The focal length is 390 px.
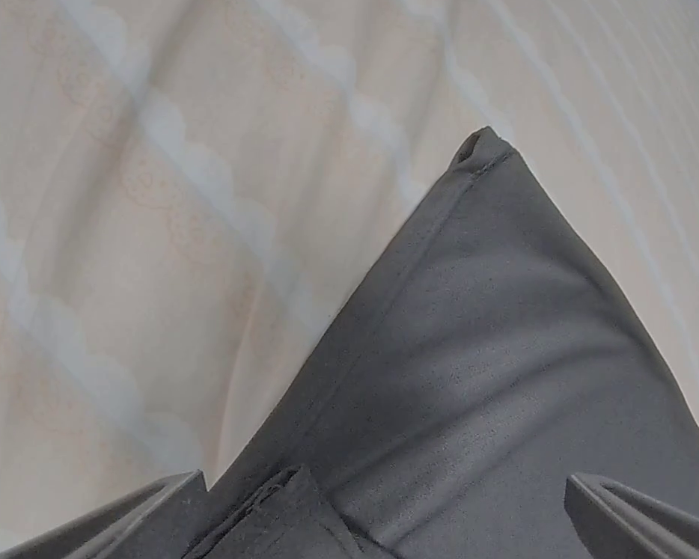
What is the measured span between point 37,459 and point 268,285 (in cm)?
10.4

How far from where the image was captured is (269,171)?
151mm

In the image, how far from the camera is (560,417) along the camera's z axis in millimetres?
181

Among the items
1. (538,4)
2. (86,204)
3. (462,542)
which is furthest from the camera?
(538,4)

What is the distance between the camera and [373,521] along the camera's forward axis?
5.17 inches

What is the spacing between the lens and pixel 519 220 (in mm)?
182

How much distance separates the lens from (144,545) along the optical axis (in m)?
0.065

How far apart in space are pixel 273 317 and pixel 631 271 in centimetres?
25.5

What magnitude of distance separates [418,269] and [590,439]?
0.495ft

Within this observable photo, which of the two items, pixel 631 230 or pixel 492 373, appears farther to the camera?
pixel 631 230

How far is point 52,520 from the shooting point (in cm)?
10.3

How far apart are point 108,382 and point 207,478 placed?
48mm

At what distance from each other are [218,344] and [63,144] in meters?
0.093

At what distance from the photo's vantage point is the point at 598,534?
0.067 meters

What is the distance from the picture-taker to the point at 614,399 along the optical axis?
0.204m

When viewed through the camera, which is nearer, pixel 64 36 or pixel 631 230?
pixel 64 36

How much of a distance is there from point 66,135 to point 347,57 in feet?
0.408

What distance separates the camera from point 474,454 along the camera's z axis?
0.511 feet

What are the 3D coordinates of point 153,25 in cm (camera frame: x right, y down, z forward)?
(-8.2, -10.4, 13.5)

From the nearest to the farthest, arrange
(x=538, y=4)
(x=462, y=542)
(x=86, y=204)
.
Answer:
(x=86, y=204) < (x=462, y=542) < (x=538, y=4)

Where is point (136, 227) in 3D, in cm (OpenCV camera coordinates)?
(-7.6, -1.9, 12.9)

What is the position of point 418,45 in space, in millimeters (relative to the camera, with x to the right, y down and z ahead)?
(35, -124, 185)

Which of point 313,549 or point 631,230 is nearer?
point 313,549
